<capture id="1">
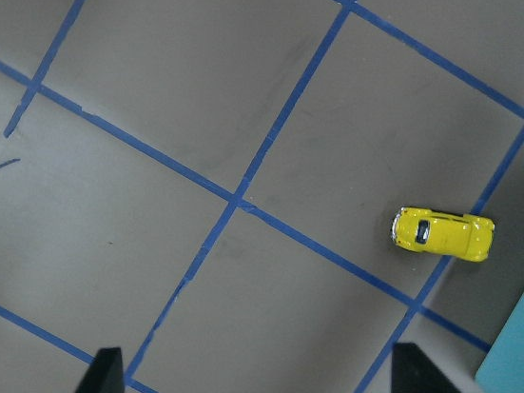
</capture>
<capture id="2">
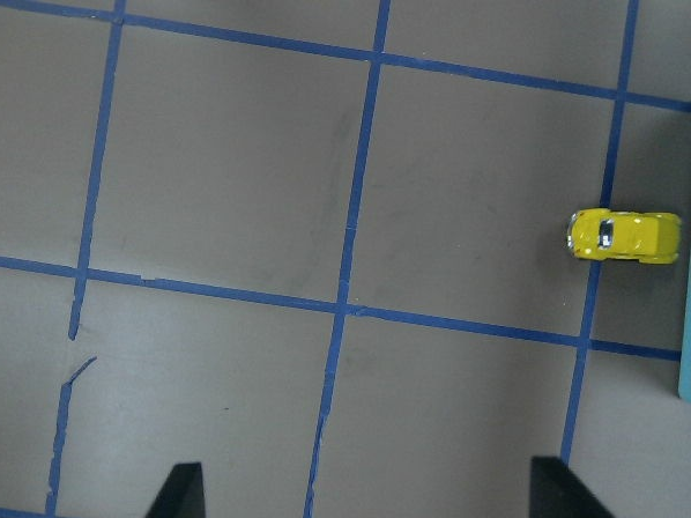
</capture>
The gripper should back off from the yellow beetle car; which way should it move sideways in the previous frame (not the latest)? Left.
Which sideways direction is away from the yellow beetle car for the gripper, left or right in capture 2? Left.
